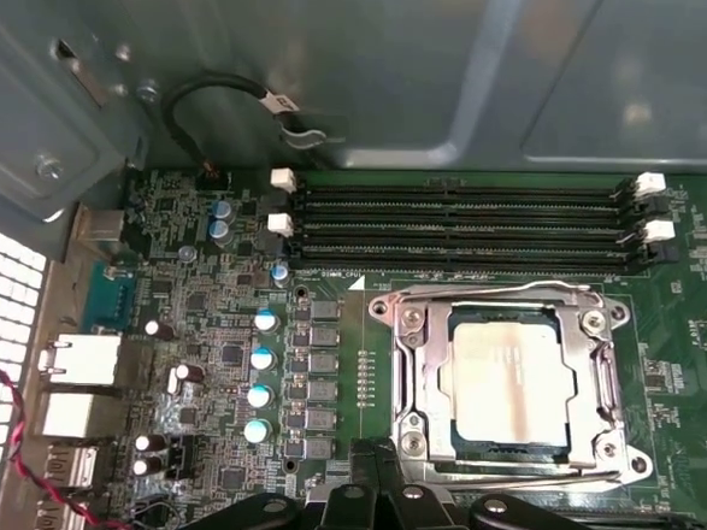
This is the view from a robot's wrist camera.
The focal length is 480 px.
| estimated depth of the cover at column 597, row 376 | 17.7 centimeters |
| estimated 3D distance, point column 449, row 113 to the cover at column 597, row 376 | 11.3 centimeters |
| the cpu at column 510, row 383 camera depth | 17.4 centimeters |
| the green board at column 201, row 340 camera distance | 19.0 centimeters |
| camera-to-point column 608, row 46 distance | 14.4 centimeters |
| point column 493, row 424 distance to camera | 16.9 centimeters |
